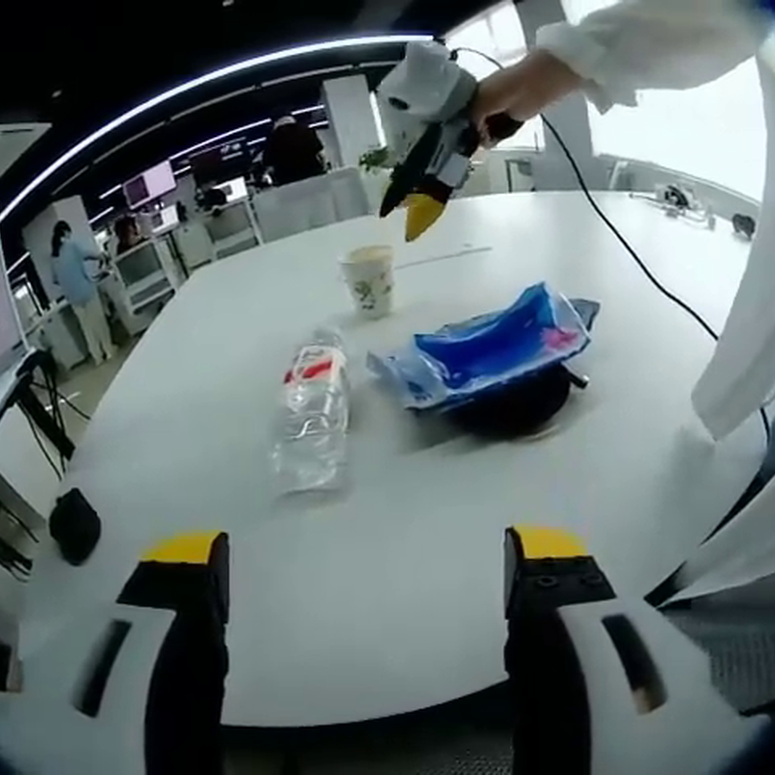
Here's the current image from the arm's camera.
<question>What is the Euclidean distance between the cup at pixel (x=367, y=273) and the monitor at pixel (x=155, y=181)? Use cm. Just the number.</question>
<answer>358.2</answer>
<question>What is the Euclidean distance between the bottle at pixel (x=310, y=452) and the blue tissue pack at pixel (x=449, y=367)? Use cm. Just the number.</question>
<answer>12.4</answer>
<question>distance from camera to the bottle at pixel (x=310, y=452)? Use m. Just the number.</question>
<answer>0.246</answer>
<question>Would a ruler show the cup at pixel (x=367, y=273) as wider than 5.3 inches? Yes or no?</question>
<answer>no</answer>
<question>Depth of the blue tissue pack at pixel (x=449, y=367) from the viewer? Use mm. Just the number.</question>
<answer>258</answer>
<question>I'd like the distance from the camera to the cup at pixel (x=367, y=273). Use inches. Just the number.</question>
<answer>15.5</answer>
